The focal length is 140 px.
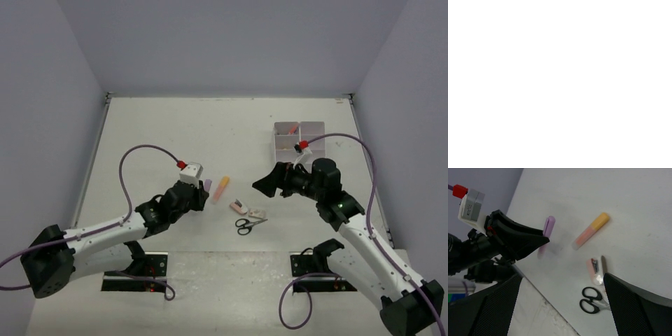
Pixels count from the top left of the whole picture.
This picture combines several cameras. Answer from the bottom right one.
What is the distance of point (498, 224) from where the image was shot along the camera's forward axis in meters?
0.271

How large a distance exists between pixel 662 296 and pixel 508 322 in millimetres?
253

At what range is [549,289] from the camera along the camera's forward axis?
1.384 feet

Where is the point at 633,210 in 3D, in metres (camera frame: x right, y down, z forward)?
(0.156, -0.089, 0.302)

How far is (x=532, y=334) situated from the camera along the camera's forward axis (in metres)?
0.429

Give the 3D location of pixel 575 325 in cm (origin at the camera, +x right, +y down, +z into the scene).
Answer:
(3.8, 17.9, 34.2)

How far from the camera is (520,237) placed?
11.48 inches

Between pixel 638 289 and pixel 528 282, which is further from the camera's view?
pixel 528 282

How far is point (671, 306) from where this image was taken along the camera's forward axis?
6.0cm

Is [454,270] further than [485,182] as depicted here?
No

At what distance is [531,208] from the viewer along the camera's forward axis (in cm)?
57.3

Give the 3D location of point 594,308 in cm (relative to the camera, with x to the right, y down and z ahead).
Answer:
(7.7, 12.7, 31.5)

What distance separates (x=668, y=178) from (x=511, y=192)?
0.672 meters

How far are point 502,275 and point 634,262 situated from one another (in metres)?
0.445

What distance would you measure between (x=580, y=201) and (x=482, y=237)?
0.267m

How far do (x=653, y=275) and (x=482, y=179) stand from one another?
740 millimetres

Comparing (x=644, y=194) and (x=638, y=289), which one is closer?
(x=638, y=289)

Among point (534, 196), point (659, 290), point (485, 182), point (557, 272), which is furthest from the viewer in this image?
point (485, 182)

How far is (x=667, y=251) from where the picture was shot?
24.8 centimetres

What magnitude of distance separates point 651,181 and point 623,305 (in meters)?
0.298

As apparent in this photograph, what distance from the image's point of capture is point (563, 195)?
0.460 m

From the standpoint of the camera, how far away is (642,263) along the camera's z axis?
0.889 feet

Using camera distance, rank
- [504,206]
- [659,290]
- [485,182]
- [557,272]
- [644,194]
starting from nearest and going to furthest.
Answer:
[659,290] → [644,194] → [557,272] → [485,182] → [504,206]
